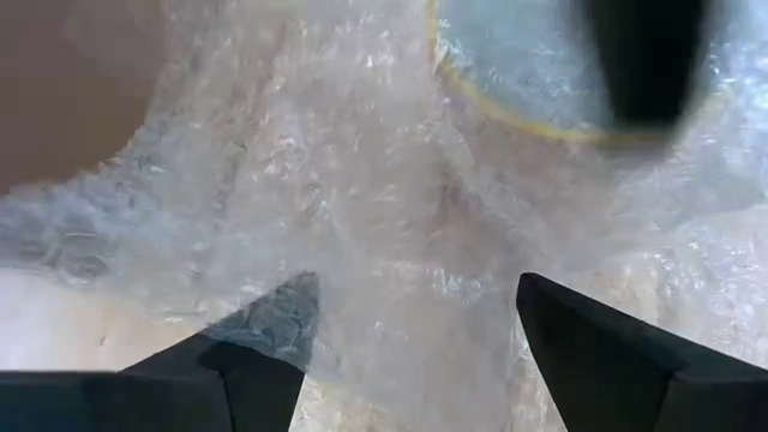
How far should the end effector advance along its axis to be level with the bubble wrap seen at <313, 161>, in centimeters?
12.8 cm.
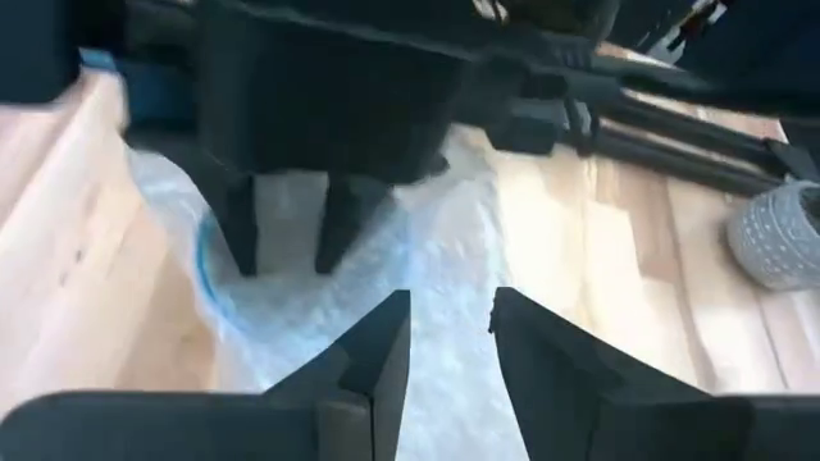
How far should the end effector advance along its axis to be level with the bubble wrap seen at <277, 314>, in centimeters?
9.0 cm.
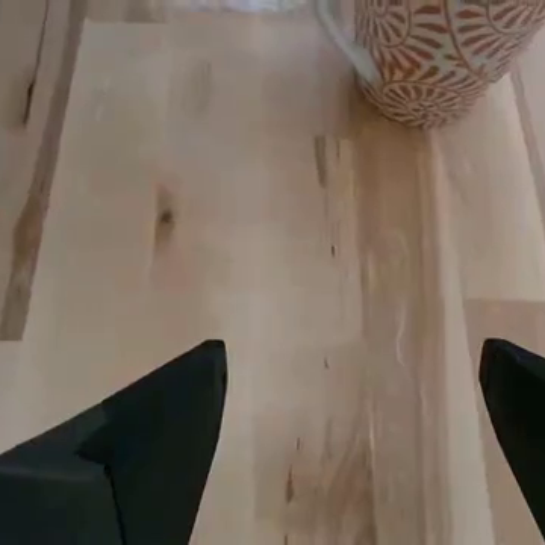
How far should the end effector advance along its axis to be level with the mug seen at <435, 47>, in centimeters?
10.6 cm.
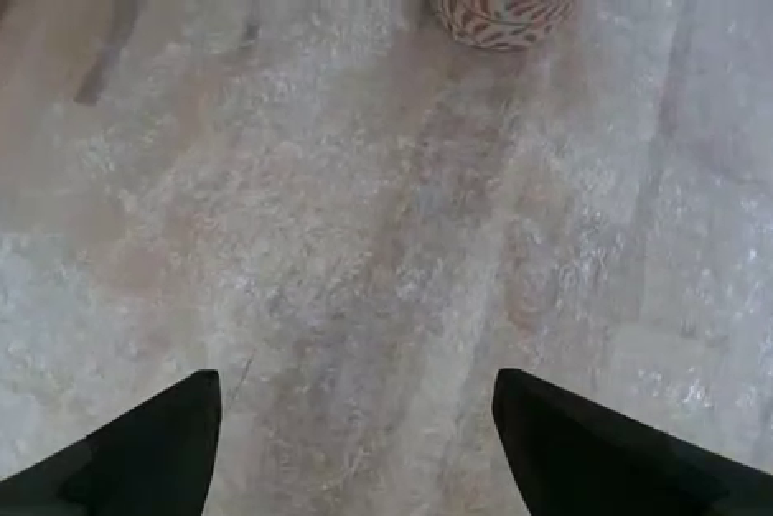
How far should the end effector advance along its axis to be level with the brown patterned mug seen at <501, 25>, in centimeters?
15.7 cm.
